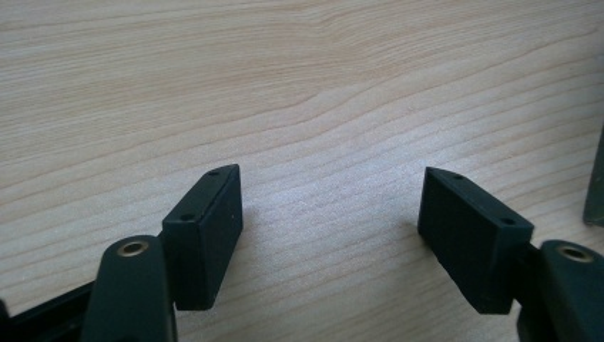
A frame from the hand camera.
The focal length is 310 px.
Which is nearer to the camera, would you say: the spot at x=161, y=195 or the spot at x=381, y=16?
spot at x=161, y=195
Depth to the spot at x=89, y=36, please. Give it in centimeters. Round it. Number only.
16
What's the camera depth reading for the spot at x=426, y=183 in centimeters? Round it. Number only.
9
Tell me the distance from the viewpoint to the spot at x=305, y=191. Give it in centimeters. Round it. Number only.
12
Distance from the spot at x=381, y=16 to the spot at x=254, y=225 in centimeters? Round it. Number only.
13
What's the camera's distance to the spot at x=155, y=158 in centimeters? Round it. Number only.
12
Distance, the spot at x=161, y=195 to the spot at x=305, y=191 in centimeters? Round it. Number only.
5
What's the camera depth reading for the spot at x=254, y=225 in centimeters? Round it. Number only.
11
